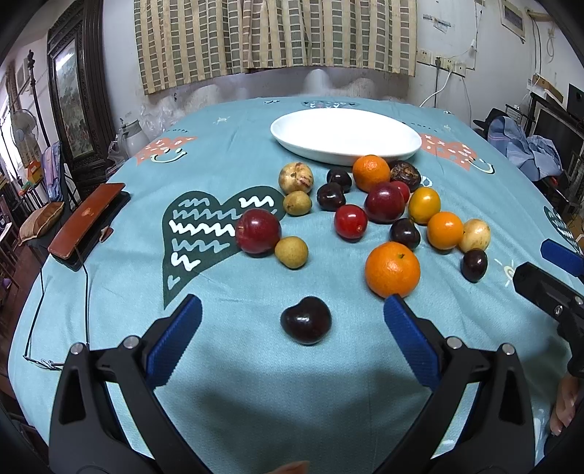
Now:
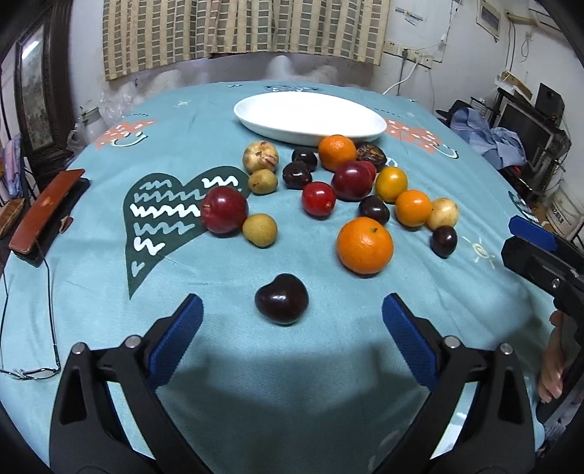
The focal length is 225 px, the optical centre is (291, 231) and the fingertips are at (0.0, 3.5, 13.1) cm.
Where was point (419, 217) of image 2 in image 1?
[451, 240]
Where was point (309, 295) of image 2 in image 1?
[333, 318]
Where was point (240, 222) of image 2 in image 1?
[273, 243]
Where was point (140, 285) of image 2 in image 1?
[175, 298]
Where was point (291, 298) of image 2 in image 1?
[314, 320]
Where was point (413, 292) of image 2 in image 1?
[436, 318]
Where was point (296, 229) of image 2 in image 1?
[328, 252]
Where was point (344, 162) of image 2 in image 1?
[377, 184]
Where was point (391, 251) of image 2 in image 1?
[418, 277]
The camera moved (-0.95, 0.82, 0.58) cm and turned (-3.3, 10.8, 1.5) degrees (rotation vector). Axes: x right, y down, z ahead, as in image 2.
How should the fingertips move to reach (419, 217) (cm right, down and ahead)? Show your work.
Match in image 1: (451, 240)
Lens distortion: too large to triangulate
Depth by eye ≈ 18.8 cm
Right of the camera ≈ 12.2 cm
Down from the camera ≈ -1.4 cm
From the fingertips = (right, down, depth) - fingertips = (12.2, -1.4, 18.8) - (0.0, 3.5, 13.1) = (12.2, -4.9, 5.7) cm
Between the fingers? no
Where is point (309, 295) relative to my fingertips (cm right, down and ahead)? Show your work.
Match in image 1: (333, 318)
Lens distortion: too large to triangulate
Depth by eye ≈ 14.9 cm
Right of the camera ≈ 1.2 cm
Down from the camera ≈ 4.4 cm
From the fingertips = (right, down, depth) - fingertips = (1.2, 4.4, 14.9) - (0.0, 3.5, 13.1) = (1.2, 0.9, 1.8) cm
Between the fingers? no
